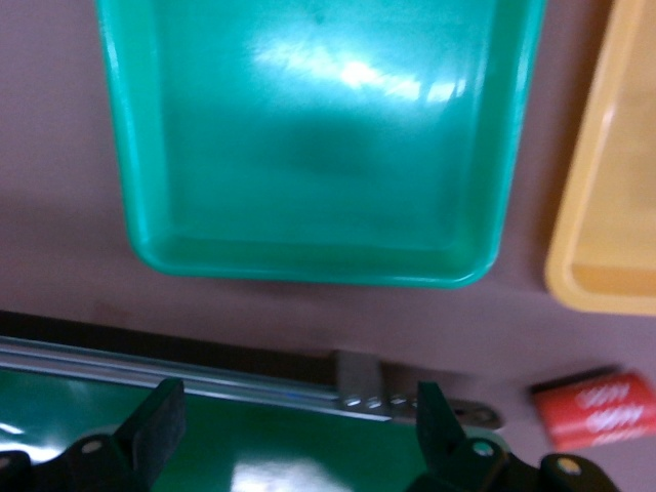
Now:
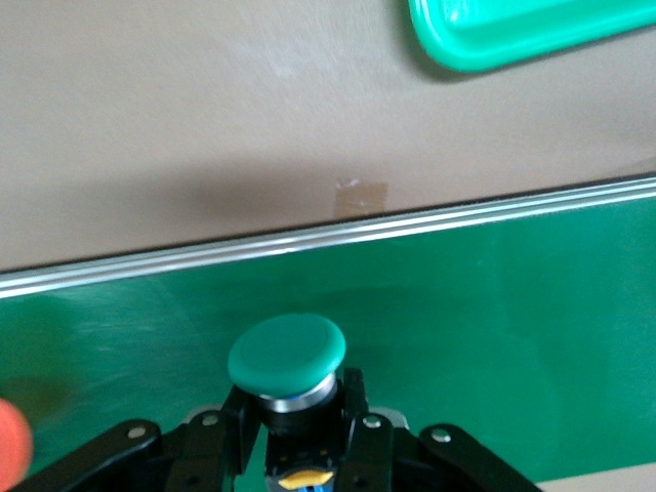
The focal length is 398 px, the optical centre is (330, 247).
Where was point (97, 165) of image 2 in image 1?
out of view
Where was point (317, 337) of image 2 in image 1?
out of view
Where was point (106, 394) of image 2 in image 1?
out of view
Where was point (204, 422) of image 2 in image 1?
on the gripper
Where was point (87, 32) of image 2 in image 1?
out of view
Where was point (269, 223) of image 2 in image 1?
[43, 313]
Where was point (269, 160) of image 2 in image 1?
[46, 275]
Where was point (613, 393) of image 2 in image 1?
out of view
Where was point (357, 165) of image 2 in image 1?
[107, 295]
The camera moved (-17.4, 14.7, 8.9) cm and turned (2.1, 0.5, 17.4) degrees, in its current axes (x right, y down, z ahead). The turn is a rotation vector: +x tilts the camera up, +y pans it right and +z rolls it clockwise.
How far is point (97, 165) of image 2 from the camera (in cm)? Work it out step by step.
Same point in image 1: out of view, so can't triangulate
Depth by eye ~ 21.0 cm
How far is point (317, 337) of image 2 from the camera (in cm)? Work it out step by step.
Same point in image 1: out of view, so can't triangulate
Depth by eye ~ 14.3 cm
